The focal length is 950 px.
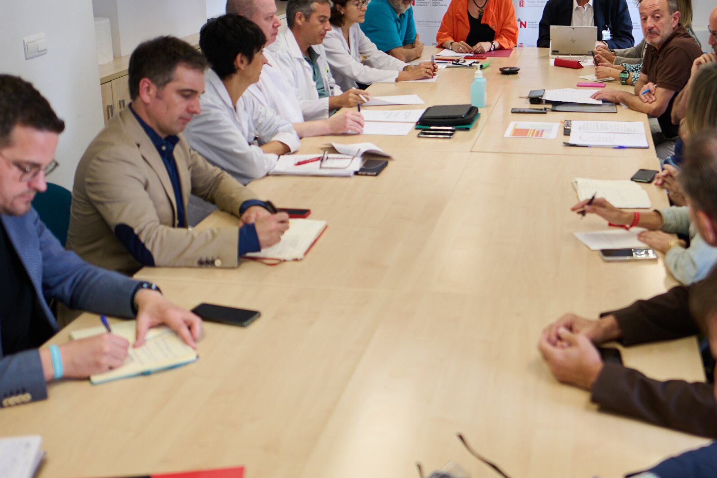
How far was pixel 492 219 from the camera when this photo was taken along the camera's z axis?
128 inches

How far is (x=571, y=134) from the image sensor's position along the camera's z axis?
4.40 metres

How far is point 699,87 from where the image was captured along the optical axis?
2.90 m

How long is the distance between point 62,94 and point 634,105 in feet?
10.4

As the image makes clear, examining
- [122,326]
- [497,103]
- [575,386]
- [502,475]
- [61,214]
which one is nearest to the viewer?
[502,475]

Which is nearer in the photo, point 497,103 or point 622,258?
point 622,258

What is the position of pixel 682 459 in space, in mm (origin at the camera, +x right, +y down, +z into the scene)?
(562, 380, 1626)

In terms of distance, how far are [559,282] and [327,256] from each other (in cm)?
72

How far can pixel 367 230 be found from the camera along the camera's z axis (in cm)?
317

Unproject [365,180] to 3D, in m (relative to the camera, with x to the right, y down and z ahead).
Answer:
(0.03, -0.23, 3.78)

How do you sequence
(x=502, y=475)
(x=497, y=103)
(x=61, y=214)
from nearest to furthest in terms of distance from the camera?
(x=502, y=475)
(x=61, y=214)
(x=497, y=103)

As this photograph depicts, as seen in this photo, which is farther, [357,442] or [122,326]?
[122,326]

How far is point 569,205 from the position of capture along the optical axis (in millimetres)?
3361

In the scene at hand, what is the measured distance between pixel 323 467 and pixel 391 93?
3974mm

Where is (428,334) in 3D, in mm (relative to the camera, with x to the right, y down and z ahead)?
(176, 236, 2363)

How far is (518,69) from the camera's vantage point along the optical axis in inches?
246

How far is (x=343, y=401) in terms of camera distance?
6.72ft

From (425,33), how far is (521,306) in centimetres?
776

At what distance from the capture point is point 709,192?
6.77 feet

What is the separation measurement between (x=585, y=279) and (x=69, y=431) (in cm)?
144

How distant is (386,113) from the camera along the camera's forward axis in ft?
16.4

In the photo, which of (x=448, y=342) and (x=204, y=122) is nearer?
(x=448, y=342)

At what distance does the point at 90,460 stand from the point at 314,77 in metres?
3.98
